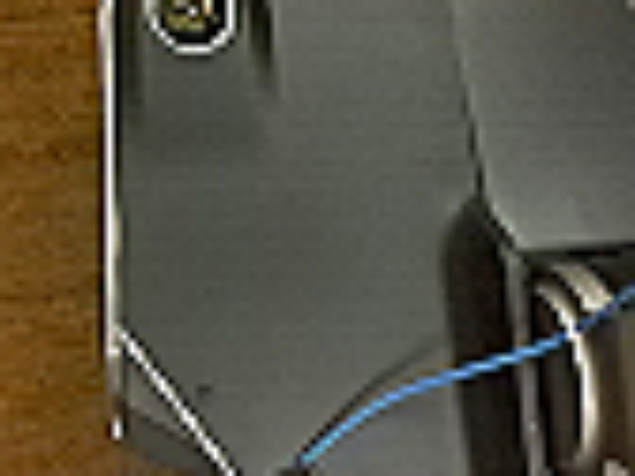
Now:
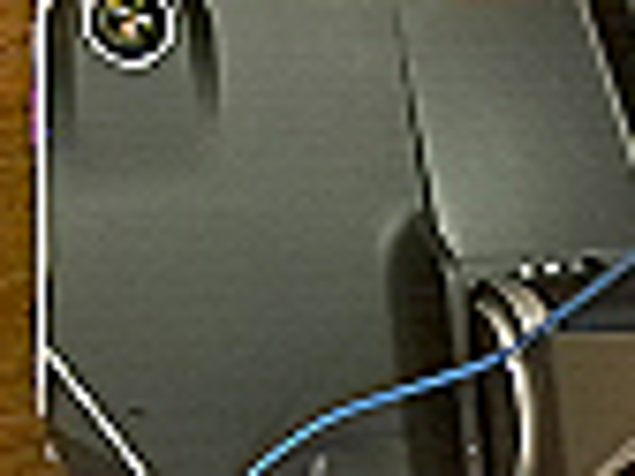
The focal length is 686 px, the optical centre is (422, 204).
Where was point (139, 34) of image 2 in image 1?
[201, 20]
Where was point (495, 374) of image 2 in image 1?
[557, 353]
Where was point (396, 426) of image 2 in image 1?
[454, 405]
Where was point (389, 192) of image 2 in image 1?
[444, 178]
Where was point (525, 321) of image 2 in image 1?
[586, 304]
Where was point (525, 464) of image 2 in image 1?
[587, 443]
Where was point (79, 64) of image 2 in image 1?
[145, 49]
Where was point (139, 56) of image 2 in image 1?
[203, 42]
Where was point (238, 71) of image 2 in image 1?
[296, 58]
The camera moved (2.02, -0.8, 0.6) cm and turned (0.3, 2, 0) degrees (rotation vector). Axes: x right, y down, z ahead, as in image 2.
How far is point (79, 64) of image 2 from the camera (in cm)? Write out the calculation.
Same point in image 1: (145, 49)
Lens distortion: small
With the camera's turn undone = (145, 49) rotated by (-0.3, -2, 0) degrees = (117, 50)
Disparity in x = 117 - 79 = 38 px
Pixels from centre = 117 - 422 = -305 px
Depth = (focal length * move right - pixels from centre * move ahead) / disparity = (686 * 2.02 - (-305) * 0.6) / 38 = (1385.72 - (-183)) / 38 = 1568.72 / 38 = 41.3 cm
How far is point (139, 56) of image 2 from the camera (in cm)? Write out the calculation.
Same point in image 1: (203, 42)
Lens distortion: small
With the camera's turn undone = (203, 42) rotated by (-0.3, -2, 0) degrees = (177, 44)
Disparity in x = 177 - 139 = 38 px
Pixels from centre = 177 - 422 = -245 px
Depth = (focal length * move right - pixels from centre * move ahead) / disparity = (686 * 2.02 - (-245) * 0.6) / 38 = (1385.72 - (-147)) / 38 = 1532.72 / 38 = 40.3 cm
